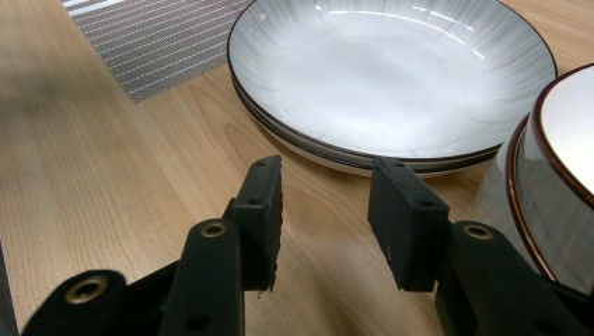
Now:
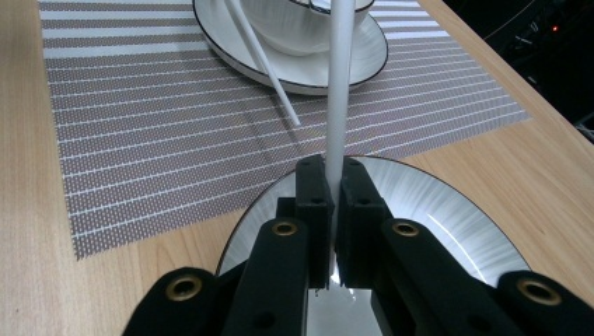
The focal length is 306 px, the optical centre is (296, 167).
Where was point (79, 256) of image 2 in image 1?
[137, 102]
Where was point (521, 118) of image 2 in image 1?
out of view
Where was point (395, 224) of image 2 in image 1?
on the gripper
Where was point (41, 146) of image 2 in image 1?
[88, 58]
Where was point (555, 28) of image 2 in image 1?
out of view
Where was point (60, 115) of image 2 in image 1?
[95, 41]
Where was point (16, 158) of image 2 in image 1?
[75, 68]
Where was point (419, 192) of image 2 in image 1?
out of view
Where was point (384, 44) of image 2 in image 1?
out of view
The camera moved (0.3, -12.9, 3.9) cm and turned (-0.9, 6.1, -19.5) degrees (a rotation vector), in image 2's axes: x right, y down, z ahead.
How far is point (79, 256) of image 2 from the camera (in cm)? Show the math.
Match in image 1: (137, 102)
Lens distortion: small
Without the rotation = (137, 102) rotated by (0.9, -6.1, 19.5) degrees = (127, 35)
Parallax in y = 35 - 256 = -221 px
Pixels from centre = 35 - 167 = -132 px
Depth = (focal length × move down - pixels from centre × move ahead) / parallax = (306 × (-12.9) - (-132) × 3.9) / (-221) = (-3947.4 - (-514.8)) / (-221) = -3432.6 / (-221) = 15.5 cm
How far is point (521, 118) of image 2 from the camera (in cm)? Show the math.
Match in image 1: out of view, so can't triangulate
Depth ≈ 34.8 cm
